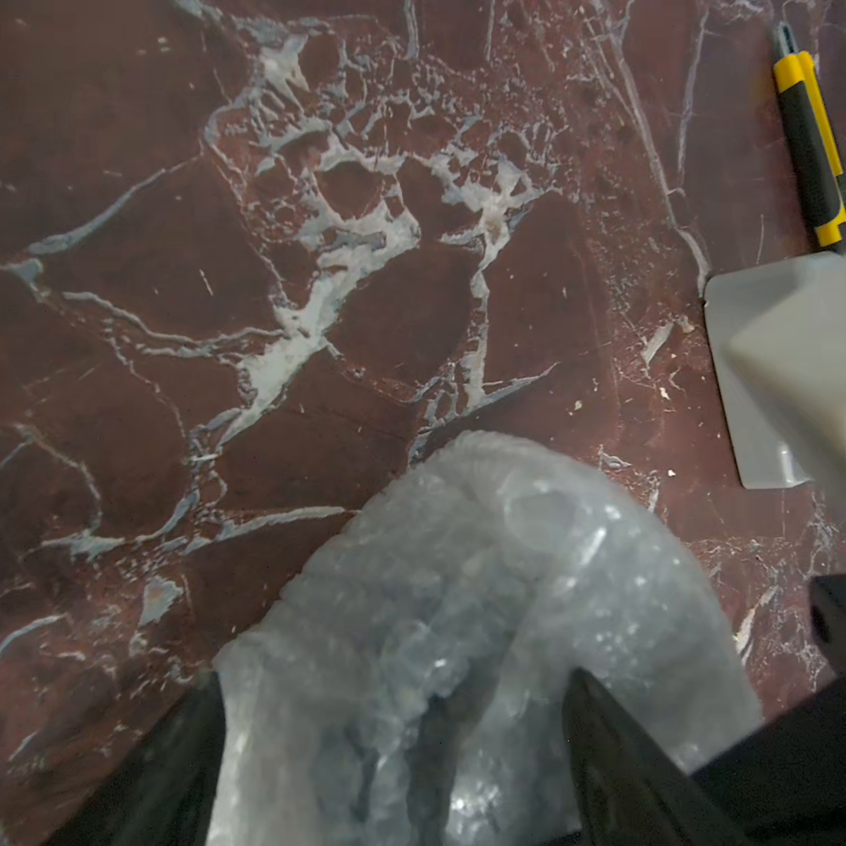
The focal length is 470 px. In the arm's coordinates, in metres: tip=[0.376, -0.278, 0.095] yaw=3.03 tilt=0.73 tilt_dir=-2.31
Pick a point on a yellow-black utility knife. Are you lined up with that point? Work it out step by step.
Yellow-black utility knife: at (814, 147)
Where the gripper would land if lowered vertically: (287, 602)
Offset right in the image ~ 0.353 m
Offset up in the image ~ 0.250 m
Image right, in the arm's axes = (cos(yaw), sin(yaw)) = (cos(3.03), sin(3.03)) = (-0.994, 0.111)
Image up, in the arm's axes = (-sin(yaw), cos(yaw)) = (-0.111, -0.994)
Move = offset right * image right + offset up * image up = 0.353 * (-0.994, 0.111) + 0.250 * (-0.111, -0.994) = (-0.379, -0.209) m
Goal = tip + move = (0.376, -0.278) + (-0.379, -0.209) = (-0.003, -0.487) m
Length of the move = sqrt((-0.379)**2 + (-0.209)**2) = 0.433 m
Lined up (within 0.02 m)? 0.433 >= 0.02, so no
